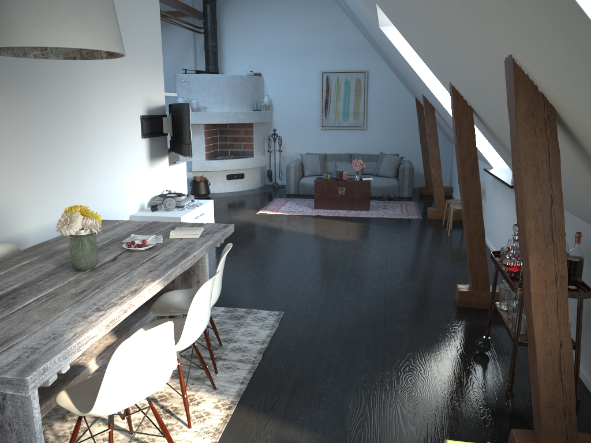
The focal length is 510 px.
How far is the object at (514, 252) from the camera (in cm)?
303.1
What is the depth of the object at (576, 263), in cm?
275.7
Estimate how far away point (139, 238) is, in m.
3.522
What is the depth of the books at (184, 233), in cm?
368.1
